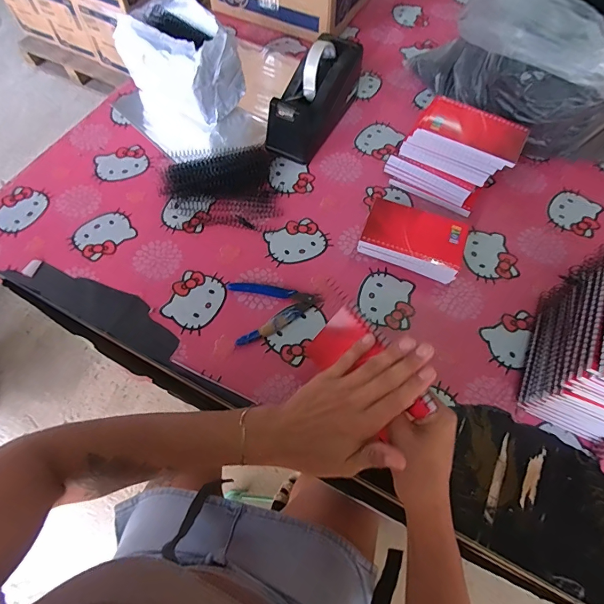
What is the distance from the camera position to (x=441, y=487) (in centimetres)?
33.8

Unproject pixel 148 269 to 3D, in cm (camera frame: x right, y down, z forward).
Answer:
(-21.2, -4.5, 54.0)

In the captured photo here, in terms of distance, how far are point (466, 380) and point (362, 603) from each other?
1.098ft

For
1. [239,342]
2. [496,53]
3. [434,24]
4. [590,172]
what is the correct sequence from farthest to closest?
[434,24]
[590,172]
[496,53]
[239,342]

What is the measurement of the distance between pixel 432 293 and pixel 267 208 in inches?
10.57

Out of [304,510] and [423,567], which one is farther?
[304,510]

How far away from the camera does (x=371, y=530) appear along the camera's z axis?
23.90 inches

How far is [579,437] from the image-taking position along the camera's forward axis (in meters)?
0.444

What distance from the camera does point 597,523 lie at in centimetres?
40.6

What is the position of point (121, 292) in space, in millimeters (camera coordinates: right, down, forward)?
(-241, -12, 522)

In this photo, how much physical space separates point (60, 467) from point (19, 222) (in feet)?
1.347

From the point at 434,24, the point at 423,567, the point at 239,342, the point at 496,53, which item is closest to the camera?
the point at 423,567

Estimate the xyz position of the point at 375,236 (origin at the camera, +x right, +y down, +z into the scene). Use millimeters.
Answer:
(98, -87, 522)

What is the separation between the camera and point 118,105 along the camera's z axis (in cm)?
71.2

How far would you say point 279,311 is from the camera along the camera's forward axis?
0.511 meters

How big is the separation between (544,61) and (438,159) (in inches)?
6.57

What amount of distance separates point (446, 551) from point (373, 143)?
1.909ft

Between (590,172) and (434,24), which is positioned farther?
(434,24)

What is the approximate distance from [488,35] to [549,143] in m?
0.185

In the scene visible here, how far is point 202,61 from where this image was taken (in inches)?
22.89

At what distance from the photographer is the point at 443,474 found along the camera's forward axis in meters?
0.342

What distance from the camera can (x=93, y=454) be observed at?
34.4cm

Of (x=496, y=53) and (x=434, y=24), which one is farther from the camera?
(x=434, y=24)
